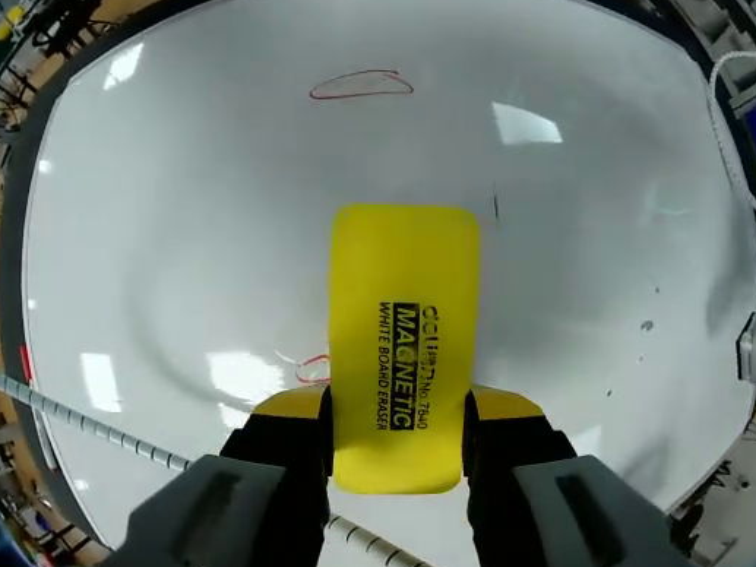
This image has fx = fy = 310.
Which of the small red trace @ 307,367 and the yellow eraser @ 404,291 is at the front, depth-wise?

the yellow eraser

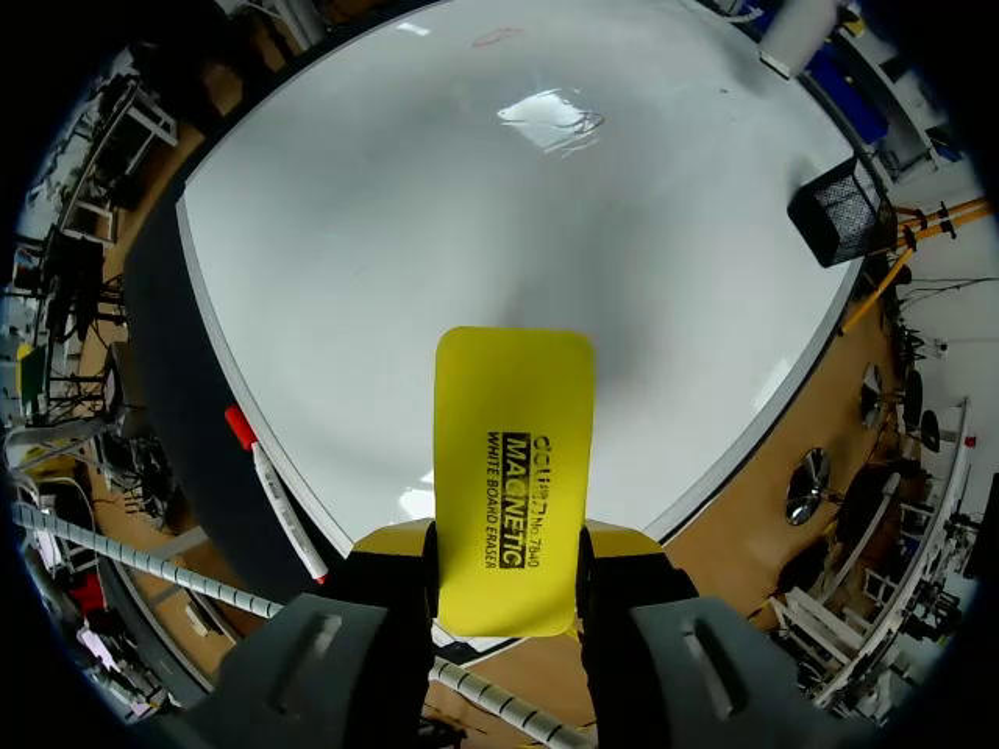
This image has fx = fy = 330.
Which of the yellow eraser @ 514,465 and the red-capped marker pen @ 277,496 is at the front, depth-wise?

the yellow eraser

